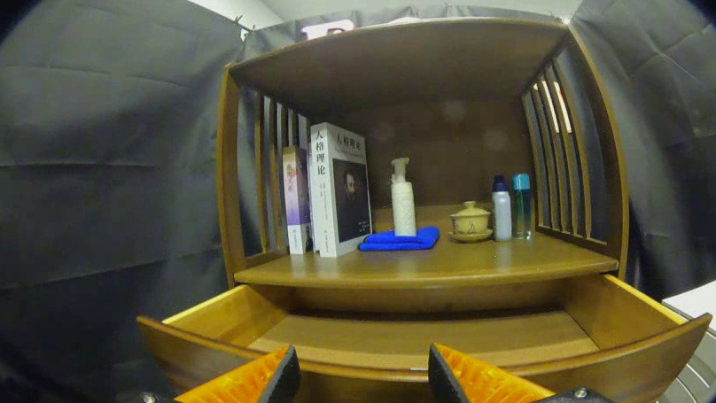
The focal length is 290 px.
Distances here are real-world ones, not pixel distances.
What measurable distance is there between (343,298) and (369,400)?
1.133 feet

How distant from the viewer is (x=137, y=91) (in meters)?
0.74

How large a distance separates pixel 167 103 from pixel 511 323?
125.0 cm

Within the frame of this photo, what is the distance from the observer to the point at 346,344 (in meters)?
0.36

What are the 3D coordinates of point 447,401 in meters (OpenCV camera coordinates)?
(0.037, 0.094, 0.088)

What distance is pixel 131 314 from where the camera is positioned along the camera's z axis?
61.9 centimetres

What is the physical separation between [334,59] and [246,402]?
502mm

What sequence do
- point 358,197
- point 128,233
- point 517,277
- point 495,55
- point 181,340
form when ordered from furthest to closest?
point 128,233
point 358,197
point 495,55
point 517,277
point 181,340

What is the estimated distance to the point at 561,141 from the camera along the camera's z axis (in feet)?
1.31

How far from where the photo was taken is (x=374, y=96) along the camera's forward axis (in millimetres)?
613

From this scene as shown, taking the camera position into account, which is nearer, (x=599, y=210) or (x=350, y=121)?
(x=599, y=210)

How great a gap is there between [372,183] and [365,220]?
5.10 inches

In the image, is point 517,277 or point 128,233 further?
point 128,233

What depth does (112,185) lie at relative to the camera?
0.65 meters

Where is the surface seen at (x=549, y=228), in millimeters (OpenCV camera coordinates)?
(388, 54, 495)

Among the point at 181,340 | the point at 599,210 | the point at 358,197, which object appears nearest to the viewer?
the point at 181,340

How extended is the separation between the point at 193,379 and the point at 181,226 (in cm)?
78.6

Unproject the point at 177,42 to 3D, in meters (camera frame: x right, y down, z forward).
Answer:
(-0.768, -0.817, 0.879)

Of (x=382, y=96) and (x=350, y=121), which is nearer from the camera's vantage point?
(x=382, y=96)

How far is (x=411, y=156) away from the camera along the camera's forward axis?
0.68 metres

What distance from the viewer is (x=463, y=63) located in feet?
1.45

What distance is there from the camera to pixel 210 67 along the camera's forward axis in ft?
3.46

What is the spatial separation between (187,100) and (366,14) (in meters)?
1.09
